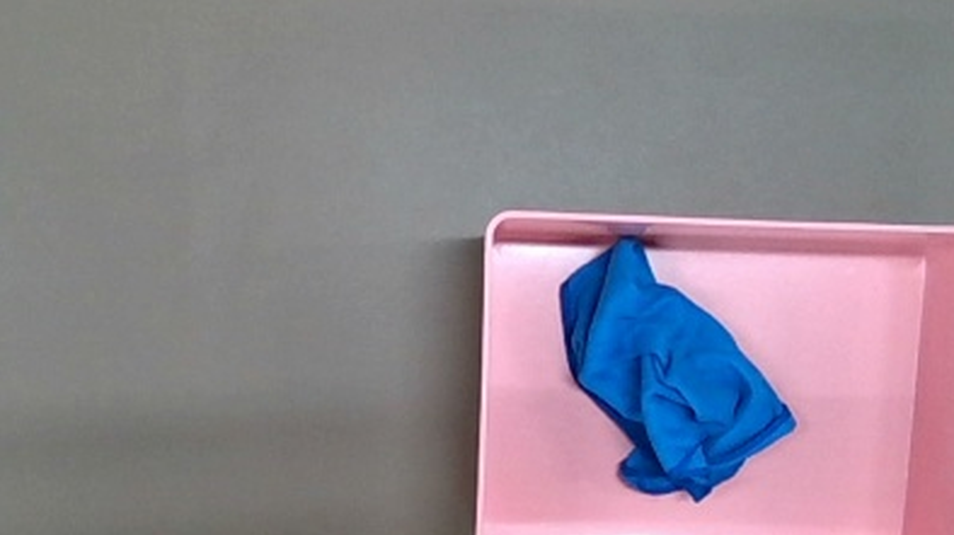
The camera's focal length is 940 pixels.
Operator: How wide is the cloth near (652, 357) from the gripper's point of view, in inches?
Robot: 3.6 inches.
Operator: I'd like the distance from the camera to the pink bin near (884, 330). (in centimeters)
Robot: 64.2 centimeters.
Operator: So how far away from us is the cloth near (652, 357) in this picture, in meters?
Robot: 0.595 meters.
